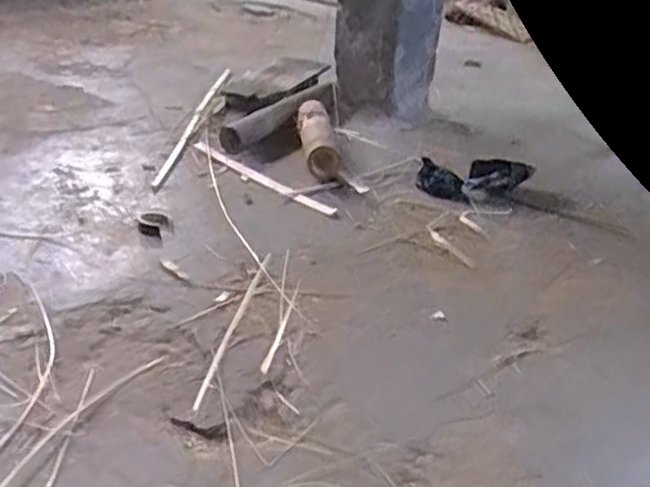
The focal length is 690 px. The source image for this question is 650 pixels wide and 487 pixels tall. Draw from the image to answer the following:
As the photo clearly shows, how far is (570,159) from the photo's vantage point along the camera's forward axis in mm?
1738

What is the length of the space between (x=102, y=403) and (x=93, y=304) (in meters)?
0.23

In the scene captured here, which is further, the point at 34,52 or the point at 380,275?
the point at 34,52

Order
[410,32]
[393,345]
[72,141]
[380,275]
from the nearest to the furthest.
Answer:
[393,345], [380,275], [72,141], [410,32]

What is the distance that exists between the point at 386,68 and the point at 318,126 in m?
0.37

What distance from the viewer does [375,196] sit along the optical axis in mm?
1430

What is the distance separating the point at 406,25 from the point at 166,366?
1.17 meters

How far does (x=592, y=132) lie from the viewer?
1.84 m

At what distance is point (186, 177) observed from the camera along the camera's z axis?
4.752ft

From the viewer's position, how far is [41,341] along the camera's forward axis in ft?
3.19

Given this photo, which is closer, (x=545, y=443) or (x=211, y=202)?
(x=545, y=443)

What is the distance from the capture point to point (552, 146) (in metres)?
1.78

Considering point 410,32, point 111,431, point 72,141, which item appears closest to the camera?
point 111,431

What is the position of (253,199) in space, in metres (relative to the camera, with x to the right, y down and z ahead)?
(-0.147, -0.090, 1.417)

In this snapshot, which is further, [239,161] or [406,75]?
[406,75]

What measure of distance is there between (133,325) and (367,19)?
1.09 m

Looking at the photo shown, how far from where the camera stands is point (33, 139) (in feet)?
5.08

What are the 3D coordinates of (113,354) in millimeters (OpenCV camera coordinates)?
(-298, 156, 970)

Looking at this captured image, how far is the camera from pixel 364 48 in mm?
1820

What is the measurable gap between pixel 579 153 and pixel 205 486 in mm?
1374

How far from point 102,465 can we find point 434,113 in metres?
1.31

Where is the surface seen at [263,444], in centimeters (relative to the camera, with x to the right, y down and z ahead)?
(-7.6, 24.6, 84.3)

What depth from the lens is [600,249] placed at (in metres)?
1.30
